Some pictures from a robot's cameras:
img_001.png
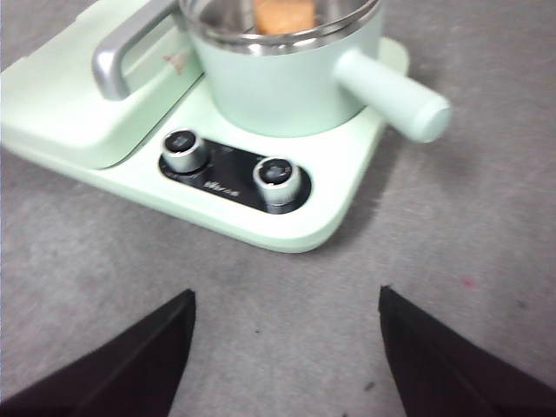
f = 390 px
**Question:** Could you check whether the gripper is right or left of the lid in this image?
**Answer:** right

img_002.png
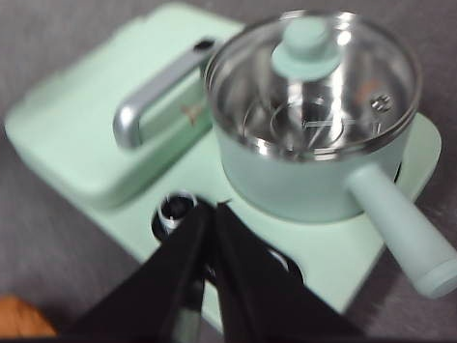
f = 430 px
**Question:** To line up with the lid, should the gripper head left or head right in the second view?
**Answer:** right

